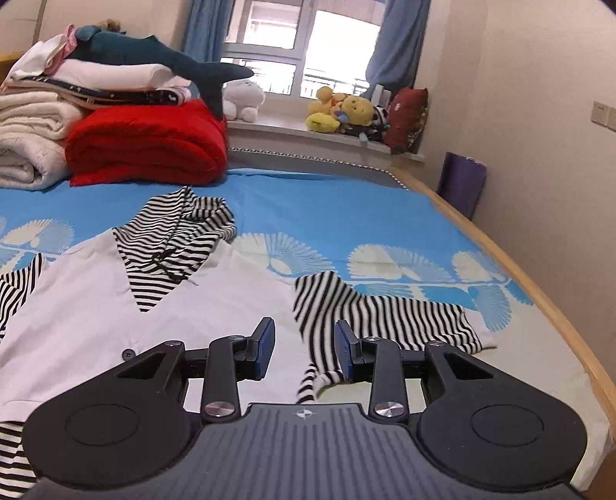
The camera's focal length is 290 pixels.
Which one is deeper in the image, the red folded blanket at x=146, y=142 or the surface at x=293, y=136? the surface at x=293, y=136
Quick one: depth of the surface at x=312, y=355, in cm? 38.2 centimeters
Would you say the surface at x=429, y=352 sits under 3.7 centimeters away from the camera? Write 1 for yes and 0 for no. 0
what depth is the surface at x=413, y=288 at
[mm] 568 millimeters
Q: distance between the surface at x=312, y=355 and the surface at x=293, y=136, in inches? 44.9 inches
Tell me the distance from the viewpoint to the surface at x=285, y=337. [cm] 40.8 centimeters
